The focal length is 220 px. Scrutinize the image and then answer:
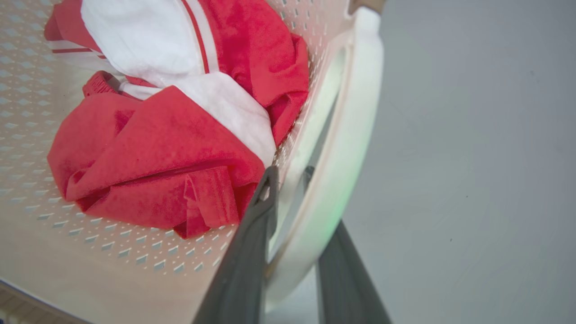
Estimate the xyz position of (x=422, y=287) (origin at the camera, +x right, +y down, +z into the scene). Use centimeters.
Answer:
(16.5, 15.5, 26.2)

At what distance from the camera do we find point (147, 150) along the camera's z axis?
0.509ft

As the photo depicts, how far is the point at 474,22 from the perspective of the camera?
23.1 centimetres

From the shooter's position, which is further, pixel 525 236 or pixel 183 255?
pixel 525 236

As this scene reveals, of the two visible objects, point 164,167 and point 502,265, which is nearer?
point 164,167

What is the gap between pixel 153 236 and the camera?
178mm

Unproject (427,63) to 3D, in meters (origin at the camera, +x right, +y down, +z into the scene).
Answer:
(0.155, -0.107, 0.240)

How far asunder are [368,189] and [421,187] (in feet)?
0.20

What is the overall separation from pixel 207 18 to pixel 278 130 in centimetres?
10.9

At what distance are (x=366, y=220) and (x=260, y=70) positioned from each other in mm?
202

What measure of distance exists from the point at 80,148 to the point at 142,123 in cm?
6.1

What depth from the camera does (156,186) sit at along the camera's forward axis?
161 millimetres

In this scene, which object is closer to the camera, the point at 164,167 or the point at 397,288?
the point at 164,167

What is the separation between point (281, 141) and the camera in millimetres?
189

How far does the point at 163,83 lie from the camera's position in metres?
0.19

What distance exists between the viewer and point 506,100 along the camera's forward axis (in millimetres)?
237
